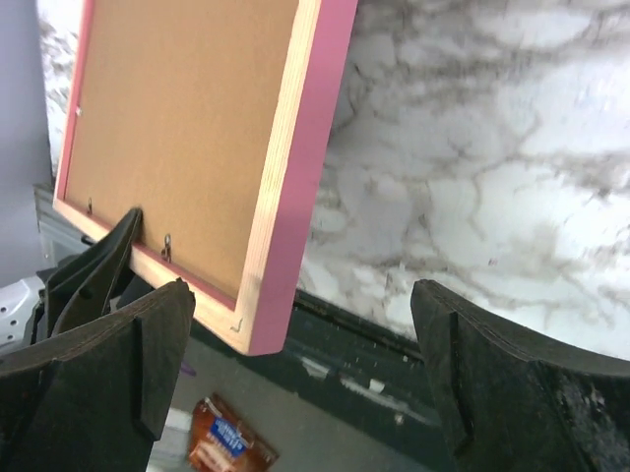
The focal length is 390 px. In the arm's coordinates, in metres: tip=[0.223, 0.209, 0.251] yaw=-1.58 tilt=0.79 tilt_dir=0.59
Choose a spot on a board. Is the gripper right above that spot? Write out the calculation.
Board: pixel (204, 98)
Where the gripper would land: (441, 203)
Offset right in the image ≈ -0.109 m
Offset up in the image ≈ 0.082 m
Image right, in the arm's axes = (cos(yaw), sin(yaw)) = (cos(-1.58), sin(-1.58)) = (-0.009, -1.000)
Image up, in the arm's axes = (-sin(yaw), cos(yaw)) = (1.000, -0.009)
Move = offset right × image right + offset up × image up = -0.109 × (-0.009, -1.000) + 0.082 × (1.000, -0.009) = (0.083, 0.108) m
New position = tip + move = (0.223, 0.209) + (0.083, 0.108) = (0.306, 0.317) m
Distance to move = √(0.083² + 0.108²) = 0.136 m
Lined up (within 0.02 m)? 0.136 ≥ 0.02, so no
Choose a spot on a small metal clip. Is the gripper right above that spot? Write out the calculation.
Small metal clip: pixel (167, 238)
Where the gripper would land: (441, 203)
Offset right in the image ≈ -0.131 m
Offset up in the image ≈ -0.005 m
Image right, in the arm's axes = (cos(yaw), sin(yaw)) = (cos(-1.58), sin(-1.58)) = (-0.009, -1.000)
Image up, in the arm's axes = (-sin(yaw), cos(yaw)) = (1.000, -0.009)
Move = offset right × image right + offset up × image up = -0.131 × (-0.009, -1.000) + (-0.005) × (1.000, -0.009) = (-0.004, 0.131) m
New position = tip + move = (0.223, 0.209) + (-0.004, 0.131) = (0.219, 0.340) m
Distance to move = √((-0.004)² + 0.131²) = 0.131 m
Lined up (within 0.02 m)? 0.131 ≥ 0.02, so no
